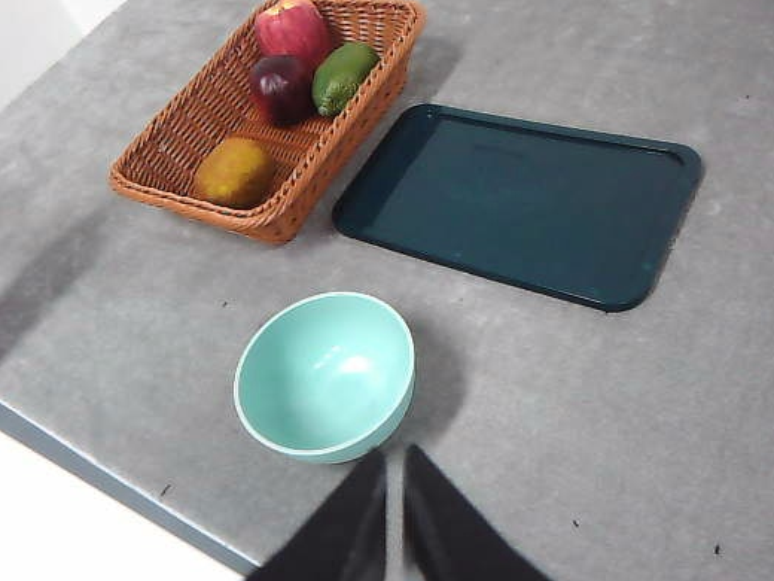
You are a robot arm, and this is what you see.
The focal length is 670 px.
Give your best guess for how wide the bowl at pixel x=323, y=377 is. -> 120 mm
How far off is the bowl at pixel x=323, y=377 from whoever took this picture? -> 482 mm
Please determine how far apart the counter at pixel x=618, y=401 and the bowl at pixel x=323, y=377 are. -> 201 mm
